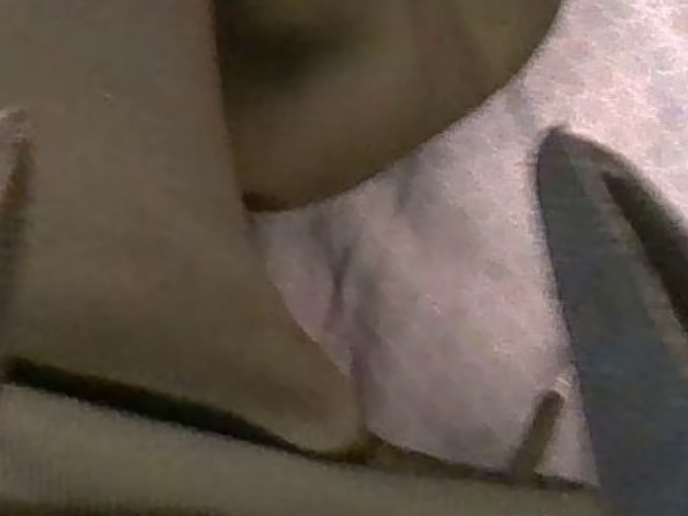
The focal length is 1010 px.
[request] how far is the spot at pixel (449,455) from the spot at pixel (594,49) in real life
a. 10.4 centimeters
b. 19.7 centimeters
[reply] a
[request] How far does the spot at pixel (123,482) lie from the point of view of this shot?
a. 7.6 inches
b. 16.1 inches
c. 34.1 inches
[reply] a
